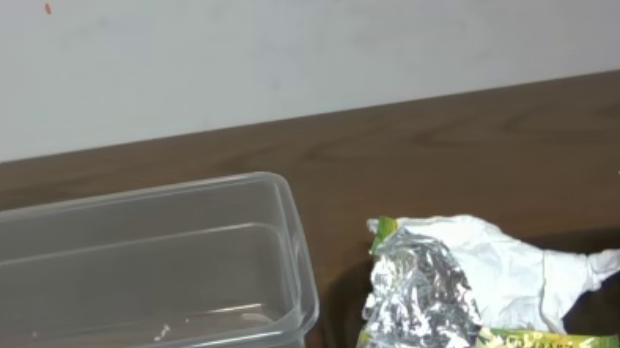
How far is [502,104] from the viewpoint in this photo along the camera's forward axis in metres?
0.59

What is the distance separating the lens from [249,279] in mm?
333

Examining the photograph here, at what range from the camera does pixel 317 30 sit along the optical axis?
1.853 feet

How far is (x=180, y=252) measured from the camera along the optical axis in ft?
1.04

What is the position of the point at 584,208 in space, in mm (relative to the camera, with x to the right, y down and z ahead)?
(206, 27, 407)

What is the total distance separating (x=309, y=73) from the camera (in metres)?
0.58

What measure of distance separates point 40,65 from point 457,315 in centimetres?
49.4

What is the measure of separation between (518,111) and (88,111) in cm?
47.3

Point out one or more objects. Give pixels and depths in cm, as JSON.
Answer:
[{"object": "plain white wall", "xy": [224, 24], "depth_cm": 54.7}]

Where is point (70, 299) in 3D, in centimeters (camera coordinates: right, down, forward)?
(-16.1, 8.4, 32.4)

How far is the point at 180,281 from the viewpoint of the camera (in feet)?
1.08

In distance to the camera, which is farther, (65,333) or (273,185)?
(65,333)

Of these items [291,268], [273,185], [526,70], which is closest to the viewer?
[291,268]

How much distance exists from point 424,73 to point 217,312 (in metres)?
0.39

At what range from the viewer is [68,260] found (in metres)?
0.31

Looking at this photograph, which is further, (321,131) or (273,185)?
(321,131)

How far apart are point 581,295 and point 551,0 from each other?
0.38 metres

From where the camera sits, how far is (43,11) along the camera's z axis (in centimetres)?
51.5
